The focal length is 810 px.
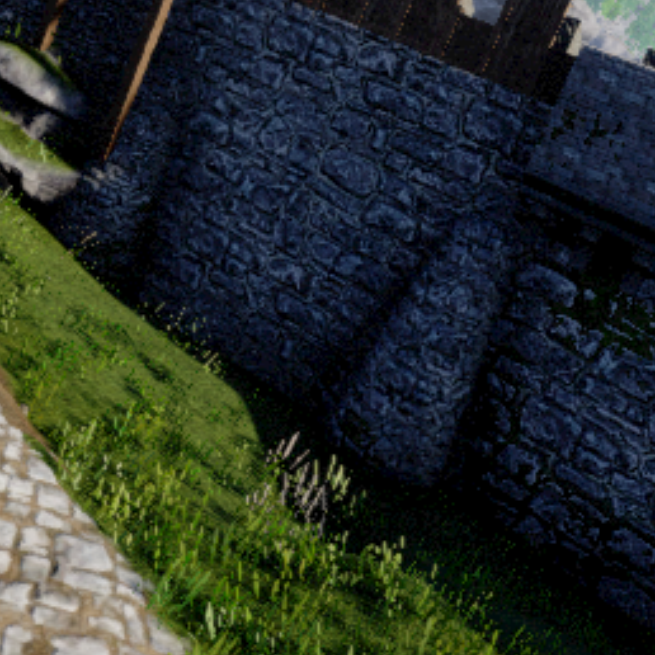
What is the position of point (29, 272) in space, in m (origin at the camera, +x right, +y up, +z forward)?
(-5.57, 1.11, 15.22)

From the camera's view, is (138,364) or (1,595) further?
(138,364)

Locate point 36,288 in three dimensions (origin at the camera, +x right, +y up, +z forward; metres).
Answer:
(-5.27, 0.81, 14.84)

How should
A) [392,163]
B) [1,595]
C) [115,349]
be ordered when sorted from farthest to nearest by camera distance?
[392,163], [115,349], [1,595]

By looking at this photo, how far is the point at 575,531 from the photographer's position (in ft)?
52.2

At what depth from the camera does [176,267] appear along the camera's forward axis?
63.0 feet

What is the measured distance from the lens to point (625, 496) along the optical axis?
606 inches

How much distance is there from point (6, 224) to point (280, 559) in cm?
1038

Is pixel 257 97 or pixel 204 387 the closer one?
pixel 204 387

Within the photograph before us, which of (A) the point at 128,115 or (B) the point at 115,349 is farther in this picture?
(A) the point at 128,115

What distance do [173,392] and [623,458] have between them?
814 centimetres

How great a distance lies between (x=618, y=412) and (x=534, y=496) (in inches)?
90.5

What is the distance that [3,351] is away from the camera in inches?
456

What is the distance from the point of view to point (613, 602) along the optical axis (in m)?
15.8

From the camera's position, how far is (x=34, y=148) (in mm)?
18305

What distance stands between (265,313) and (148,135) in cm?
491

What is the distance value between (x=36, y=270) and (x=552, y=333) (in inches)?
389

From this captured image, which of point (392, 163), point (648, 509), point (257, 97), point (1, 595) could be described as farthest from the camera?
point (257, 97)

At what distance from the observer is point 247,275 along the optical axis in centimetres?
1836

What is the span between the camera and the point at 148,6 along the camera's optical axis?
18.7 metres

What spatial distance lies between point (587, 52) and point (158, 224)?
1049 centimetres

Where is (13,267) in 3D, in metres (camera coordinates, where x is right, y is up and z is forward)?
(-5.73, 1.18, 14.90)

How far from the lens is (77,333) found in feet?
45.7
